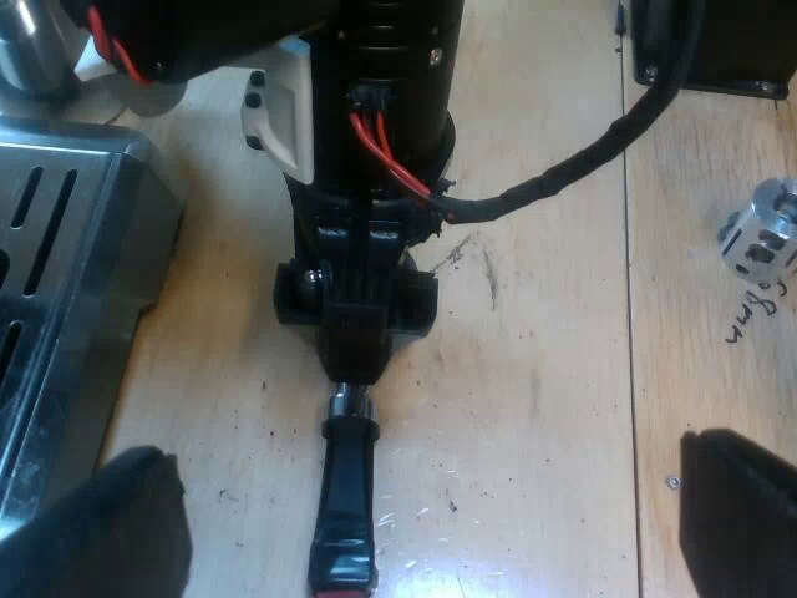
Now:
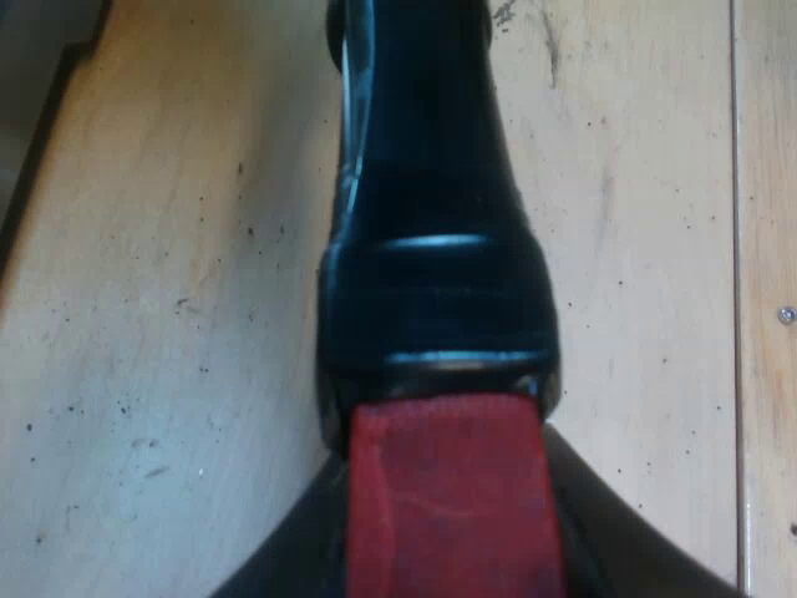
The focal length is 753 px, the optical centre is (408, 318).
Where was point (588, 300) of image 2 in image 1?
[523, 475]
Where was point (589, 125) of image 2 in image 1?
[521, 337]
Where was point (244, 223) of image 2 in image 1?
[267, 428]
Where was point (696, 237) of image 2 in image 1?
[603, 422]
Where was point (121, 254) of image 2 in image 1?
[178, 458]
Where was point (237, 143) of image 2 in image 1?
[261, 367]
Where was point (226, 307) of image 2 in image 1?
[254, 494]
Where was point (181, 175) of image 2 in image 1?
[220, 393]
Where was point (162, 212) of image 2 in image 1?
[207, 423]
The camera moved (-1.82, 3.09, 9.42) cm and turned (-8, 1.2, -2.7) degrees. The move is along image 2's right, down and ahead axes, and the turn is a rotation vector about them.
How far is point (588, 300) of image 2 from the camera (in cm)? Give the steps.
Same point in image 1: (523, 475)
Lens distortion: small
With the camera's turn undone = (523, 475) rotated by (8, -1.2, 2.7) degrees = (500, 372)
Shift in x = 500 − 588 = -88 px
Pixels from centre = 500 − 408 = 92 px
Depth = (focal length × move right − pixels from centre × move ahead) ÷ shift = (753 × (-1.82) − 92 × 9.42) ÷ (-88) = (-1370.46 − 866.64) ÷ (-88) = -2237.1 ÷ (-88) = 25.4 cm
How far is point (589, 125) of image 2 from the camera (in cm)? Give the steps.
Same point in image 1: (521, 337)
Lens distortion: small
With the camera's turn undone = (521, 337) rotated by (8, -1.2, 2.7) degrees = (507, 237)
Shift in y = 237 − 125 = 112 px
Pixels from centre = 237 − 318 = -81 px
Depth = (focal length × move down − pixels from centre × move ahead) ÷ shift = (753 × 3.09 − (-81) × 9.42) ÷ 112 = (2326.77 − (-763.02)) ÷ 112 = 3089.79 ÷ 112 = 27.6 cm
